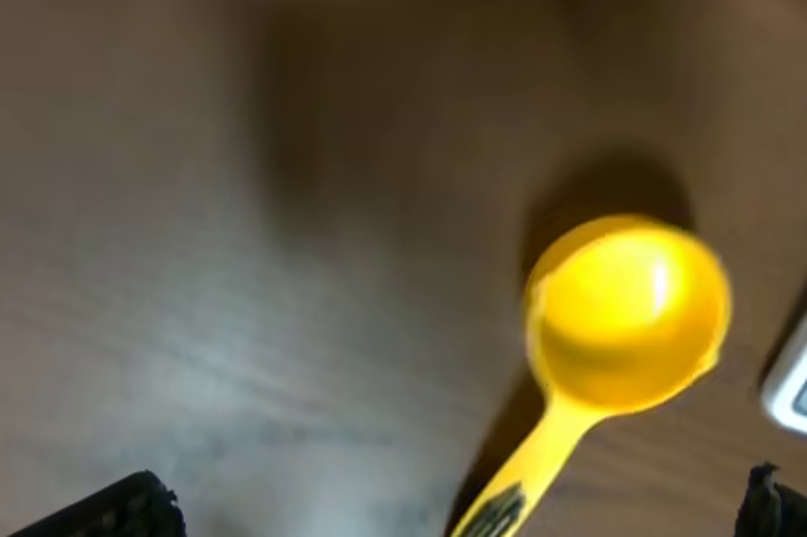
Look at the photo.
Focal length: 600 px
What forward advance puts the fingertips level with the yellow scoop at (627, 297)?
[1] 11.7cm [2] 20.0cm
1
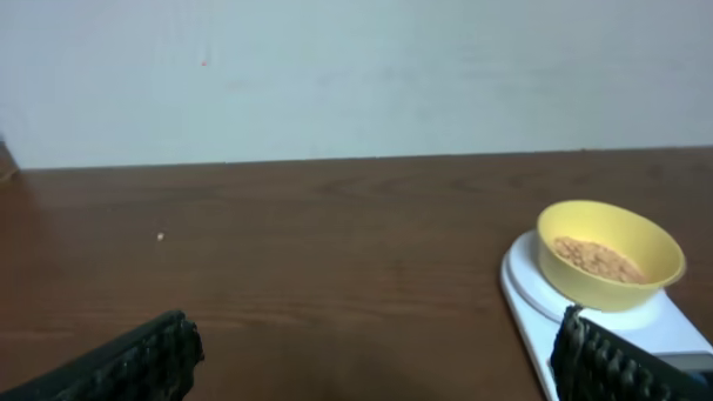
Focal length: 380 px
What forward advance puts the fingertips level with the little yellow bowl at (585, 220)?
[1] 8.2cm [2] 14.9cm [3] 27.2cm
3
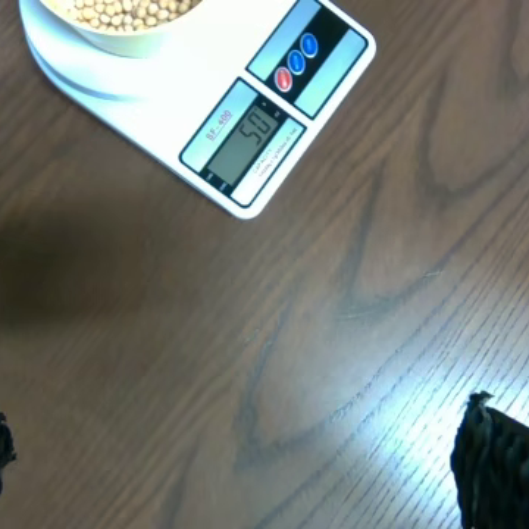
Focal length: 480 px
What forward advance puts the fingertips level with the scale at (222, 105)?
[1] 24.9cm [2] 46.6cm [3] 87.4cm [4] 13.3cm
1
